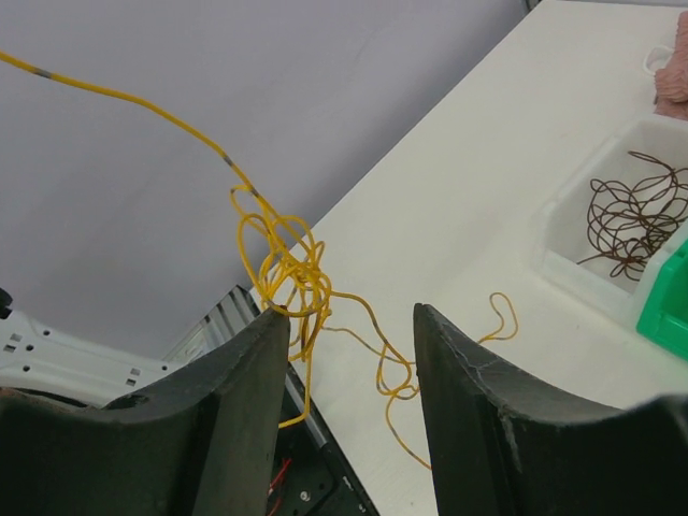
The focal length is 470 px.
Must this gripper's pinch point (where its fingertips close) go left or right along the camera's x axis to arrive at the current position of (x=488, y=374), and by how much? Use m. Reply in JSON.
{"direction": "right", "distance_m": 0.026}

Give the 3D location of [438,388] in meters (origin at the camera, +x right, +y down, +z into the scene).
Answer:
(0.021, 0.028, 0.101)

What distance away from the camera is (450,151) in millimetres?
694

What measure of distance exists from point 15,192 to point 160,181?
0.578 feet

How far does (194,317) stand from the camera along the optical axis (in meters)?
0.81

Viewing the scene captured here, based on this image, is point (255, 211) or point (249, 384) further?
point (255, 211)

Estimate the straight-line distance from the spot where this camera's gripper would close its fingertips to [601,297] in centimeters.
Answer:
35.4

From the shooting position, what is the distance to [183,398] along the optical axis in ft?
0.25

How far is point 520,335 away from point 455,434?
0.43 m

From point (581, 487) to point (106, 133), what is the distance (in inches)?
27.18

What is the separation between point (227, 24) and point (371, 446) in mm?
562

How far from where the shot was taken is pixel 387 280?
0.62m

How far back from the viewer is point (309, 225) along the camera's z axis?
32.44 inches

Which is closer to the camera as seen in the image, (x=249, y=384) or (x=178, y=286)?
(x=249, y=384)

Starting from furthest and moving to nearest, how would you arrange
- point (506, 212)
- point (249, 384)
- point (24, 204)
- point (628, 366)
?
1. point (24, 204)
2. point (506, 212)
3. point (628, 366)
4. point (249, 384)

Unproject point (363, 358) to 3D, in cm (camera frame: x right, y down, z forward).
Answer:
(2.5, 12.4, 57.3)

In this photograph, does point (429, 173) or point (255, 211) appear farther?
point (255, 211)

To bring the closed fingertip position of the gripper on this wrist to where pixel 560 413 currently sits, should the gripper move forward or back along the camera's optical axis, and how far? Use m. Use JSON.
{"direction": "back", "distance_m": 0.087}

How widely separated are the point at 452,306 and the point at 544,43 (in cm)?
46.4

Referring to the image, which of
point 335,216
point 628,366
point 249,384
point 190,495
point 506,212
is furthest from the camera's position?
point 335,216

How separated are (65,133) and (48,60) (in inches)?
3.40

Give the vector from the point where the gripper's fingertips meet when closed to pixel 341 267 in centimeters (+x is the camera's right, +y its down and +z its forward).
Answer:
(-0.5, -0.4, 53.8)

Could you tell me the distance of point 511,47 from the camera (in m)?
0.75

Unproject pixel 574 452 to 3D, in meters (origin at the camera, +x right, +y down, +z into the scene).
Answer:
(0.023, 0.019, 0.045)

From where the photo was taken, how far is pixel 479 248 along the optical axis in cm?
56.6

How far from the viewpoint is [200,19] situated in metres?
0.60

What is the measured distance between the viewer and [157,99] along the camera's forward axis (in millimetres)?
626
